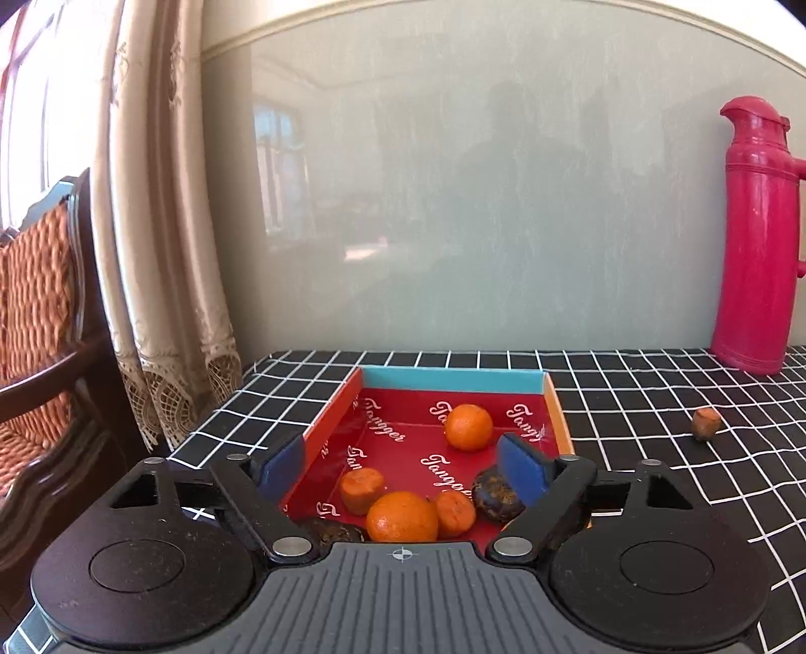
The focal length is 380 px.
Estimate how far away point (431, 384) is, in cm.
31.5
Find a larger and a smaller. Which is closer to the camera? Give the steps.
Larger: pixel (402, 517), depth ≈ 18.4 cm
Smaller: pixel (470, 426), depth ≈ 27.8 cm
Comparison: 18.4 < 27.8
Closer: larger
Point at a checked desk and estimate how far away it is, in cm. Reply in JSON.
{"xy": [630, 403], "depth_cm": 32.9}
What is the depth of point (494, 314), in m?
0.503
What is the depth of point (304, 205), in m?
0.499
